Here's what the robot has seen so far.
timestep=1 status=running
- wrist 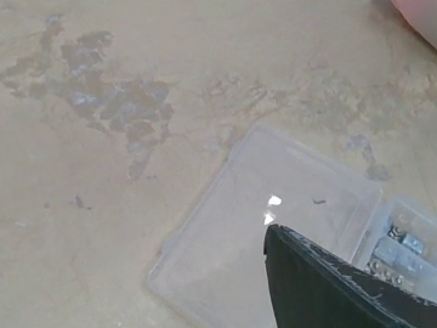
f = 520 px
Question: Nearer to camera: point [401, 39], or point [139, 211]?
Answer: point [139, 211]

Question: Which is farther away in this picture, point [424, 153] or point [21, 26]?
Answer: point [424, 153]

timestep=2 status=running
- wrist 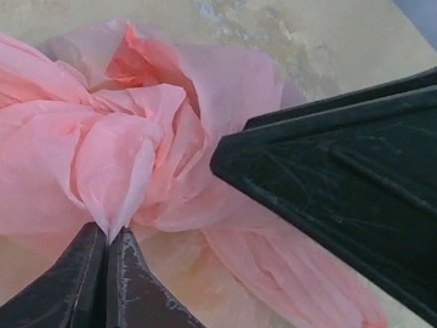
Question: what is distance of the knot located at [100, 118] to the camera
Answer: about 158mm

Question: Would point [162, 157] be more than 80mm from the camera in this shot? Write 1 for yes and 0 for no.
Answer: 1

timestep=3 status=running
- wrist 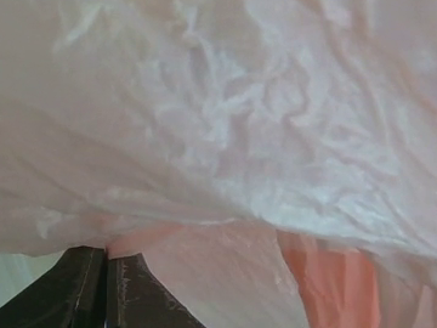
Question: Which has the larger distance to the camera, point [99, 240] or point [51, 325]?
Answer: point [99, 240]

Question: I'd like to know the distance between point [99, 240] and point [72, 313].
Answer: about 53mm

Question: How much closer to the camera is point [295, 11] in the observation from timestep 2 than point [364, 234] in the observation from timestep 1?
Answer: 113mm

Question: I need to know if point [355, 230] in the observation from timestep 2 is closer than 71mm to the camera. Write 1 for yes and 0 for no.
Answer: 0

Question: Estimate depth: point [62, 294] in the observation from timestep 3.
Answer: about 90mm

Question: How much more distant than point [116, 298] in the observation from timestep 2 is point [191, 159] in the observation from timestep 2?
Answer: about 75mm

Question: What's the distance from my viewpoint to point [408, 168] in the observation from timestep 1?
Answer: about 574mm

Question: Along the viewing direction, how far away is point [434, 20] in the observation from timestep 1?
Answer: about 611mm

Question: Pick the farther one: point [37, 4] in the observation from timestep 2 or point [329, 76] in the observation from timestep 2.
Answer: point [329, 76] in the observation from timestep 2

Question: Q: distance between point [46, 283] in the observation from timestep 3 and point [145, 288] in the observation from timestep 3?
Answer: about 19mm

